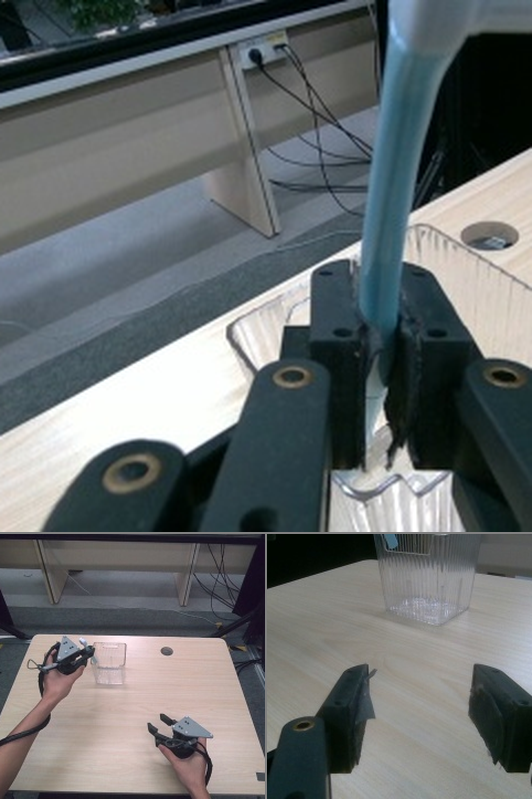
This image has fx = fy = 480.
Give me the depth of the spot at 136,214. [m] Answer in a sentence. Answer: The distance between the lens and the spot at 136,214 is 2.07 meters.
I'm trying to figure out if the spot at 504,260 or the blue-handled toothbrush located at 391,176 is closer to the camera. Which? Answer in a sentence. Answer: Of the spot at 504,260 and the blue-handled toothbrush located at 391,176, the lower depth value goes to the blue-handled toothbrush located at 391,176.
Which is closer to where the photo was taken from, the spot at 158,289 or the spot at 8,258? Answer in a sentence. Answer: The spot at 158,289 and the spot at 8,258 differ in depth, and the closer of them is the spot at 158,289.
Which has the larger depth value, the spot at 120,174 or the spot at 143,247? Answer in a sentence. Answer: Measured from the camera, the farther of the spot at 120,174 and the spot at 143,247 is the spot at 143,247.
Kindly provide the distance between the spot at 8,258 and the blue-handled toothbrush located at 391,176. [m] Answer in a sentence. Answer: The actual distance between the spot at 8,258 and the blue-handled toothbrush located at 391,176 is close to 2.13 meters.
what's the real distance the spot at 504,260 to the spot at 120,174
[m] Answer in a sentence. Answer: The distance from the spot at 504,260 to the spot at 120,174 is 1.16 meters.
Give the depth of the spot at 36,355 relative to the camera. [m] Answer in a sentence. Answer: Relative to the camera, the spot at 36,355 sits at a depth of 1.40 meters.
